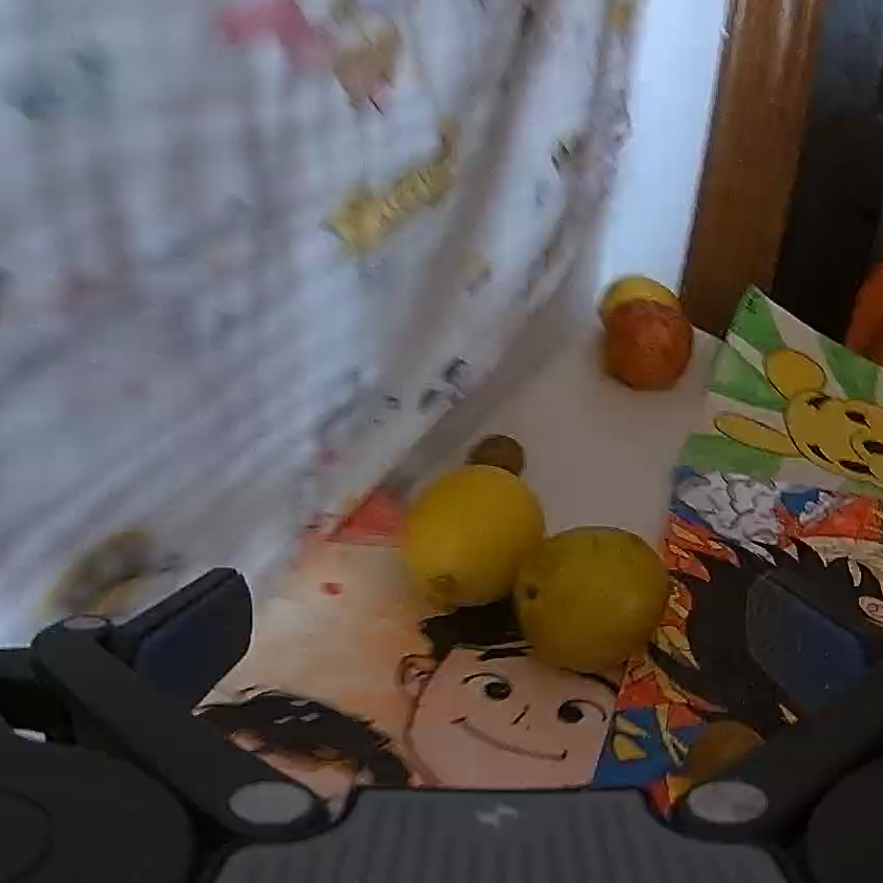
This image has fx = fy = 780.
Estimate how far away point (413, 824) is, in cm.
5.7
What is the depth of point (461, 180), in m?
0.263
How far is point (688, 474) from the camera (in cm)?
42.0
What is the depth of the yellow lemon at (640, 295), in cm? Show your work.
Actual size: about 5.5 cm
Endpoints: (599, 303), (670, 290)
Size in pixels = sqrt((670 - 599)^2 + (303 - 290)^2) = 72 px
Depth = focal length * actual size / size in pixels = 780 * 5.5 / 72 = 59.6 cm
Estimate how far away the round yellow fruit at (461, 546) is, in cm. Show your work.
Actual size: about 5.7 cm
Endpoints: (429, 598), (508, 473)
Size in pixels = sqrt((508 - 429)^2 + (598 - 473)^2) = 148 px
Depth = focal length * actual size / size in pixels = 780 * 5.7 / 148 = 30.0 cm
